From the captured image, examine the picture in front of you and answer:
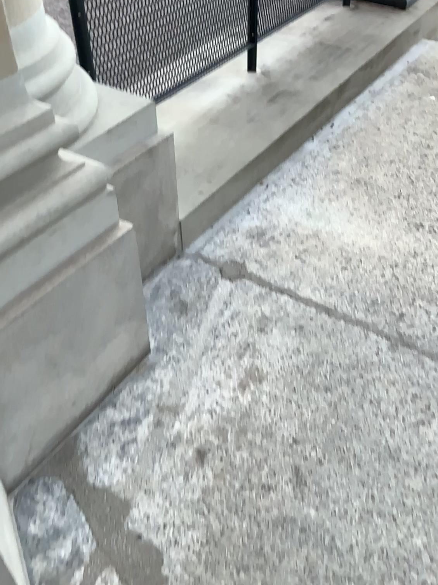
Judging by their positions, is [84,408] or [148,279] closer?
[84,408]

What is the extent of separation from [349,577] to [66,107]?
1.30 metres

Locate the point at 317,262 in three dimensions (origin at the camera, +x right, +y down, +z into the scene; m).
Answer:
(0.35, -0.11, 2.19)

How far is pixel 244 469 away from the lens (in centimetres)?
160

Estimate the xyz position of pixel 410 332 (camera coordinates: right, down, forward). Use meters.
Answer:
(0.59, 0.12, 1.93)

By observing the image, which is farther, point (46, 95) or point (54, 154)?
point (46, 95)

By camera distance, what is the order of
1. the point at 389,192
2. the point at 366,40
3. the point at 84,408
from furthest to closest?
the point at 366,40
the point at 389,192
the point at 84,408

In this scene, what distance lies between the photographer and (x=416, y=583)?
1377mm

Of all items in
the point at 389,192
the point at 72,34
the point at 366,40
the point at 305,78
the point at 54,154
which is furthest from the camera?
the point at 366,40

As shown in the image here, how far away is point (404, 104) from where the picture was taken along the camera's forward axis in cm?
313

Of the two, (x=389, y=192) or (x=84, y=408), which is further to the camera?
(x=389, y=192)

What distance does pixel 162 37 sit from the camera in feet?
7.72

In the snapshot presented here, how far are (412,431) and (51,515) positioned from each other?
935 mm

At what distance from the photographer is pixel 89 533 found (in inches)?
58.4

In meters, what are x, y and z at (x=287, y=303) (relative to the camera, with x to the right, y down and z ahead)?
(0.23, 0.03, 2.04)

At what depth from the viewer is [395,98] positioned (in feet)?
10.4

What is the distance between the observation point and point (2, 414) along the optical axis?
1391 millimetres

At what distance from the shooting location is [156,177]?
193 centimetres

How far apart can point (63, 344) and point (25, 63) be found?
0.64 m

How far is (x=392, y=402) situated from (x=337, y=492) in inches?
12.9

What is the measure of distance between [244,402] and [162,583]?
517 mm

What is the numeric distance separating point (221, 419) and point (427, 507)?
56cm

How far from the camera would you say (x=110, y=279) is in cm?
155
